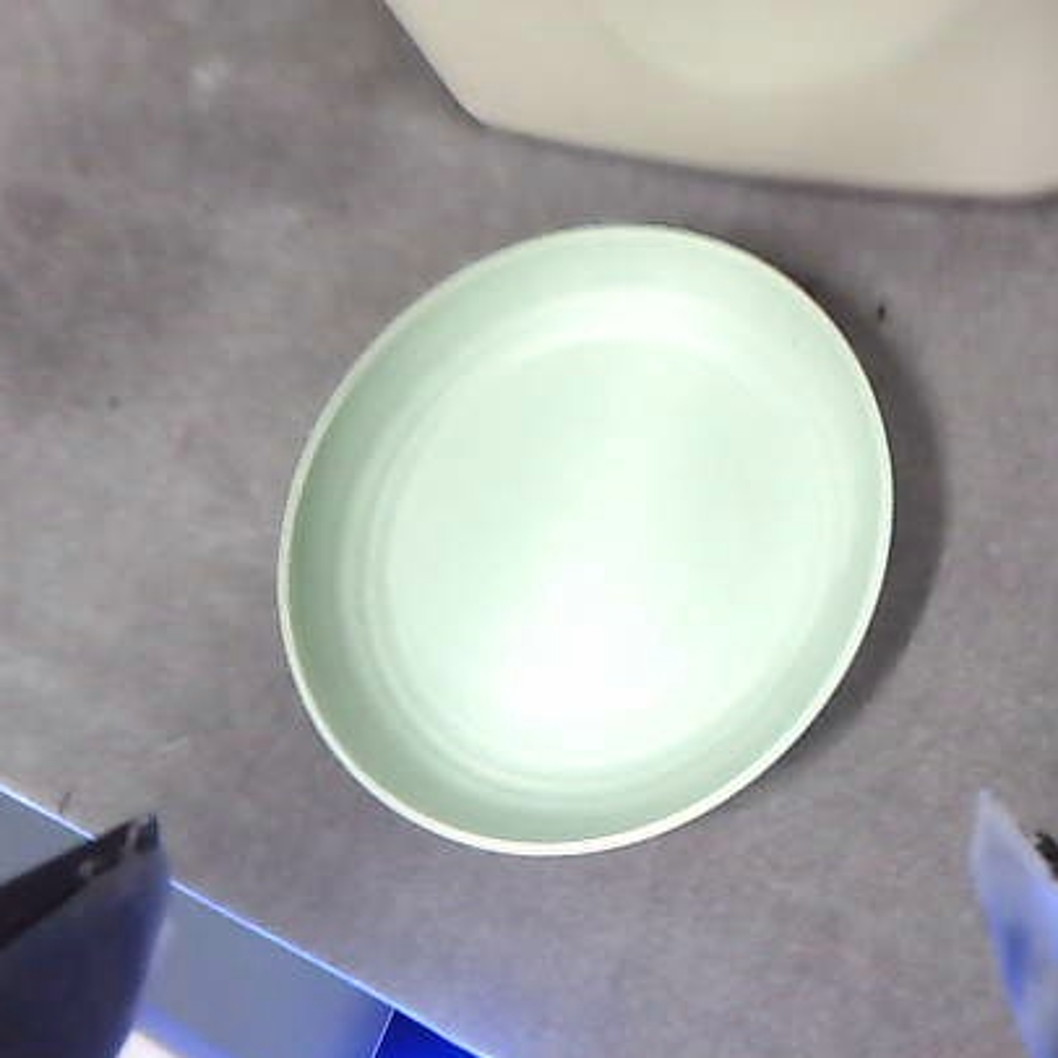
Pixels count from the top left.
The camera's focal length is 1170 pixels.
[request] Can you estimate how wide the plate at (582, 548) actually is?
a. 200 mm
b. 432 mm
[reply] a. 200 mm
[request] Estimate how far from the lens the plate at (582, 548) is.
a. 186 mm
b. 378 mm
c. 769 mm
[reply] b. 378 mm
